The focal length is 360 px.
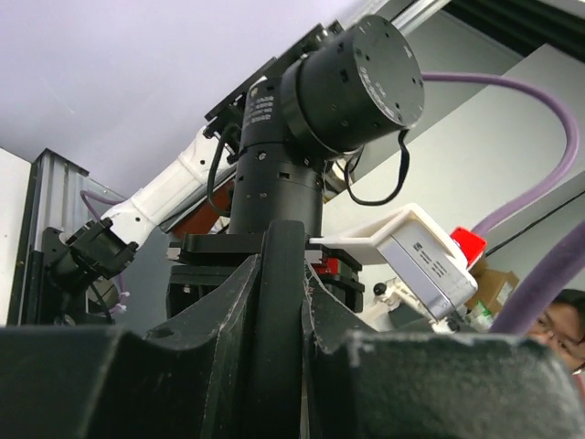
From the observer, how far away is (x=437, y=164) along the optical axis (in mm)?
2485

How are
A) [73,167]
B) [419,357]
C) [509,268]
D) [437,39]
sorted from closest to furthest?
[419,357] < [73,167] < [509,268] < [437,39]

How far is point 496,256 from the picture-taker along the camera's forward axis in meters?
2.18

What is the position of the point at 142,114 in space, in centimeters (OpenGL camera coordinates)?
(-31.0, 22.7, -74.7)

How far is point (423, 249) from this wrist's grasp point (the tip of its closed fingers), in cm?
6.4

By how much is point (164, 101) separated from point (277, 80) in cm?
61.1

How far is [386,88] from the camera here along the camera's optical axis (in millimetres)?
164

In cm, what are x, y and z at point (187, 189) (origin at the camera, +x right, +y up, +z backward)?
(-14.6, 4.8, -51.0)

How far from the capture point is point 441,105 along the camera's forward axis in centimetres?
272.9

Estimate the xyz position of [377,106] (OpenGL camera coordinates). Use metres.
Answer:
(0.039, 0.052, -0.160)

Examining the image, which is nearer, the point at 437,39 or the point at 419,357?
the point at 419,357

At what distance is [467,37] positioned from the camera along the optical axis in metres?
2.91

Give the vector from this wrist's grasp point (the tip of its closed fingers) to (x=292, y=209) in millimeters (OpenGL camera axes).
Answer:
(6, 25, -51)

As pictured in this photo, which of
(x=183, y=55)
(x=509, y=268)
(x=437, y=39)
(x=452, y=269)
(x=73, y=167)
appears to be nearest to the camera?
(x=452, y=269)

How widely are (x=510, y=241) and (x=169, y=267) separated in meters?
2.11

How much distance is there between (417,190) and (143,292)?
2152 mm

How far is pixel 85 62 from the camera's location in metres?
0.63

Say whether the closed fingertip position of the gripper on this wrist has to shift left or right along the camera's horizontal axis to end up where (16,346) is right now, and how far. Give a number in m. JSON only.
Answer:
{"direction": "left", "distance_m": 0.021}

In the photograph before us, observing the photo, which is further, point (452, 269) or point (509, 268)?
point (509, 268)

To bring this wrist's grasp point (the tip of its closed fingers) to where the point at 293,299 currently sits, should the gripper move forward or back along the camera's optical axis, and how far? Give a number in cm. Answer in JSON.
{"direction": "back", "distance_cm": 5.1}

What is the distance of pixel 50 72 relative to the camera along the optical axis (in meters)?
0.62

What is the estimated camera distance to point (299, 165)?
0.21 metres

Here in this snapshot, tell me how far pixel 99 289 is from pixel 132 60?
42.2cm

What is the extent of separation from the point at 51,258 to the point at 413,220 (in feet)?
1.91

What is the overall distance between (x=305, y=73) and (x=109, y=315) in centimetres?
55.6

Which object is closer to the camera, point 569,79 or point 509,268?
point 509,268

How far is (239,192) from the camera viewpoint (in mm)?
211
